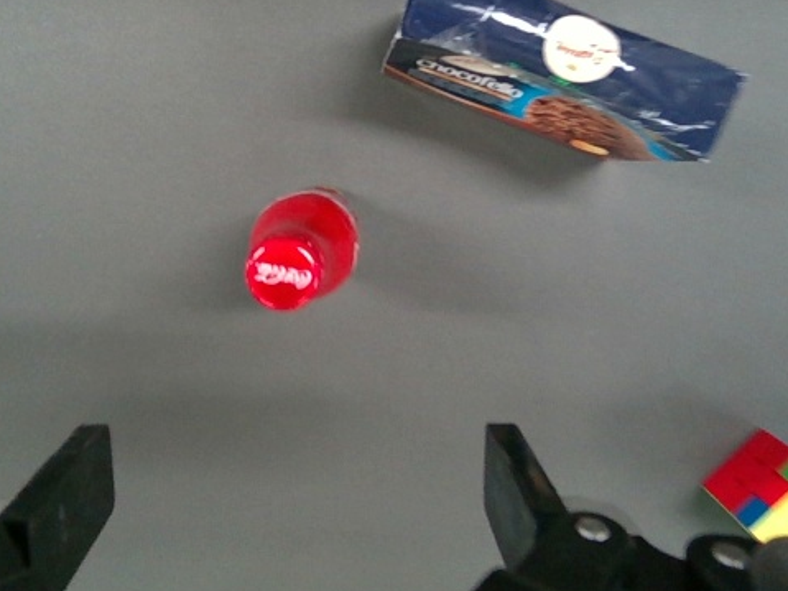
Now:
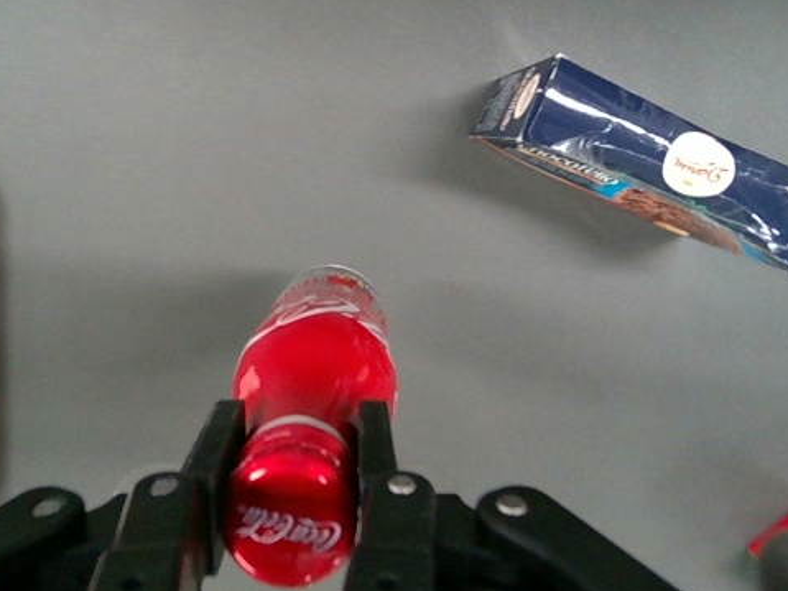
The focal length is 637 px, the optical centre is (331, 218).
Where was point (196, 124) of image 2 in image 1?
[106, 76]
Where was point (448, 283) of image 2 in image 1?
[371, 224]
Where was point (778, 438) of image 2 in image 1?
[723, 365]
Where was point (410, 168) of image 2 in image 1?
[324, 107]
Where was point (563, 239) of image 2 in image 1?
[485, 170]
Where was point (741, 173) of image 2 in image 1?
[625, 54]
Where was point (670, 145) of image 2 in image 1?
[549, 29]
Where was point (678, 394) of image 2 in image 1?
[617, 324]
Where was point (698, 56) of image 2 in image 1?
out of view
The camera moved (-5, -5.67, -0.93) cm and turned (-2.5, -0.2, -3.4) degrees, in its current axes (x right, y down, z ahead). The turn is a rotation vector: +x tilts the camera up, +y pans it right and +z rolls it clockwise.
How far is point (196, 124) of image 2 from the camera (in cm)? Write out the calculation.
In image 1: (106, 76)
Lens distortion: small
Corrected for the turn = (106, 76) rotated by (2.5, 0.2, 3.4) degrees = (116, 33)
Disparity in y = 33 − 124 = -91 px
Pixels from centre = 33 − 218 = -185 px
Depth = (focal length × move down − pixels from centre × move ahead) / disparity = (637 × (-5.67) − (-185) × (-0.93)) / (-91) = (-3611.79 − 172.05) / (-91) = -3783.84 / (-91) = 41.6 cm
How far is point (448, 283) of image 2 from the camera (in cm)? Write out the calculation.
In image 1: (371, 224)
Lens distortion: small
Corrected for the turn = (371, 224) rotated by (2.5, 0.2, 3.4) degrees = (374, 199)
Disparity in y = 199 − 283 = -84 px
Pixels from centre = 199 − 218 = -19 px
Depth = (focal length × move down − pixels from centre × move ahead) / disparity = (637 × (-5.67) − (-19) × (-0.93)) / (-84) = (-3611.79 − 17.67) / (-84) = -3629.46 / (-84) = 43.2 cm
